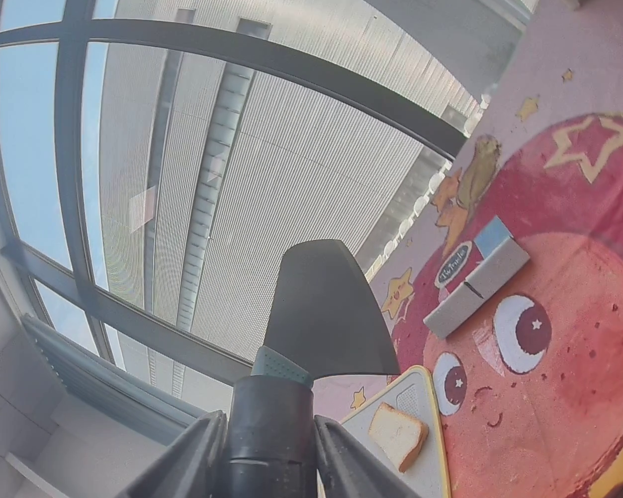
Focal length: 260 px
<question>What distance is the point at (251,475) from the camera at, in cm? A rough figure will do. Answer in a sentence.</question>
<answer>The point at (251,475) has a depth from the camera of 5cm.</answer>
<question>Between the point at (406,63) and the point at (402,426), what's closest to the camera? Answer in a sentence.</question>
<answer>Of the point at (406,63) and the point at (402,426), the lower depth value goes to the point at (402,426).</answer>
<question>Tell me the distance between the point at (251,475) and the point at (406,63). [cm] A rough figure will do. Answer in a sentence.</question>
<answer>The vector from the point at (251,475) to the point at (406,63) has a length of 85cm.</answer>
<question>What's the distance from my viewpoint to the point at (284,120), in cm? A rough figure will do. Answer in a sentence.</question>
<answer>The point at (284,120) has a depth from the camera of 82cm.</answer>
